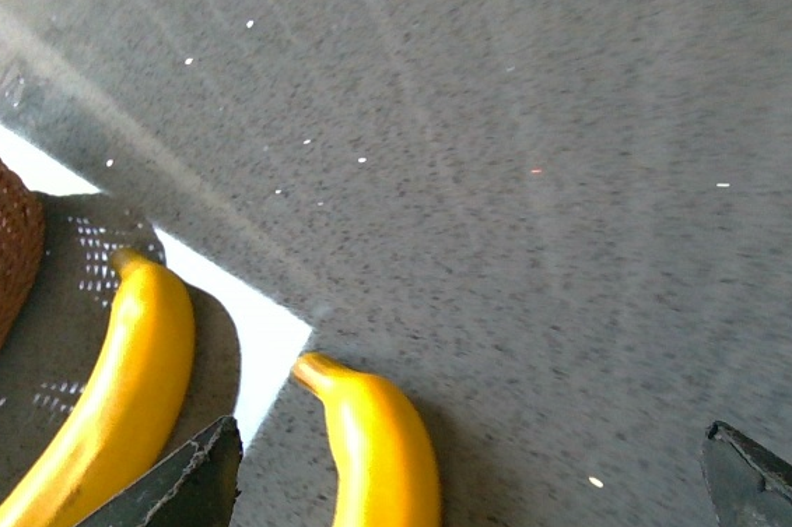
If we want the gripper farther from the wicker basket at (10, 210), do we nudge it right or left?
right

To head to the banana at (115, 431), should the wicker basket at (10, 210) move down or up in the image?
down

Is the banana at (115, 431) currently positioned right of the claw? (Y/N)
N

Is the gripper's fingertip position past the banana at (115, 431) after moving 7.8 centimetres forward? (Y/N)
N

